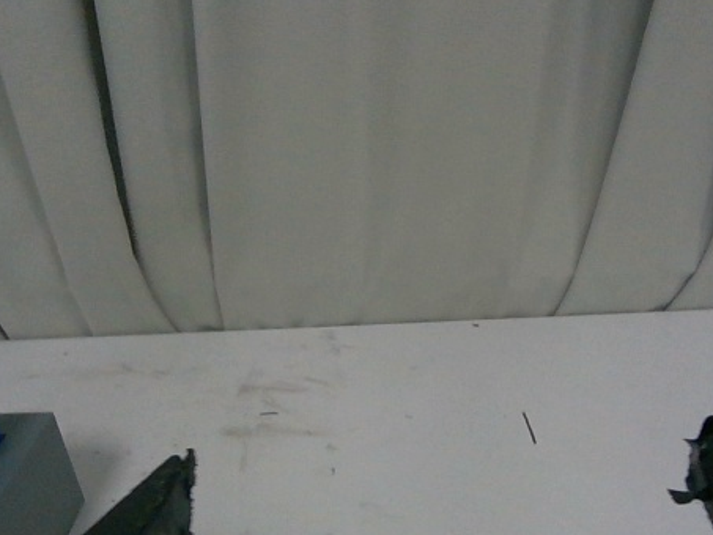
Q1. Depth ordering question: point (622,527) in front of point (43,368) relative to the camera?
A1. yes

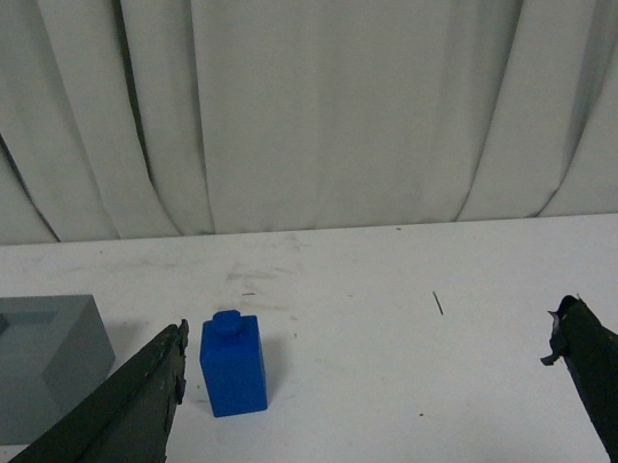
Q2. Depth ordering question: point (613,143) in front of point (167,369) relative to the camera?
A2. no

